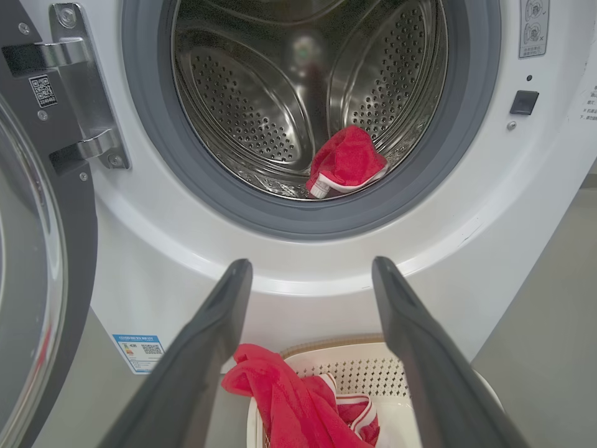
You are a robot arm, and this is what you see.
sensor-to-point (506, 137) distance = 11.0 in
point (587, 285) z-depth = 27.5 in
point (508, 101) distance from viewpoint = 10.3 in
